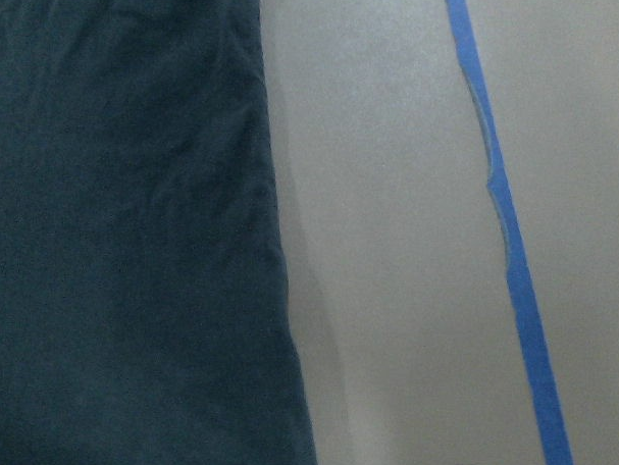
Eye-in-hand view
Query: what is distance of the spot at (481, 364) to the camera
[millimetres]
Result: 192 millimetres or so.
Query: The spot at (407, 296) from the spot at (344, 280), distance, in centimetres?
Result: Roughly 2.8 centimetres in a straight line.
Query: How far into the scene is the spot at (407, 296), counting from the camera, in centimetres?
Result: The spot at (407, 296) sits about 20.3 centimetres away.
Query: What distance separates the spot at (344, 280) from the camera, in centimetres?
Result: Looks like 20.9 centimetres.
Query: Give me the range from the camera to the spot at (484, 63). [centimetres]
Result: About 22.6 centimetres.
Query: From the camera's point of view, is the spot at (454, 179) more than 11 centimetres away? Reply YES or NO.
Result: YES
